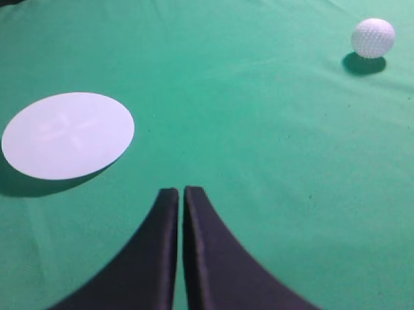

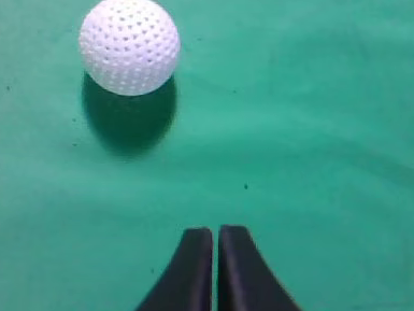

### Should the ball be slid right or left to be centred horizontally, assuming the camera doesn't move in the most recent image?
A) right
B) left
A

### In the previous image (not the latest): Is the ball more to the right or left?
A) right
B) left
A

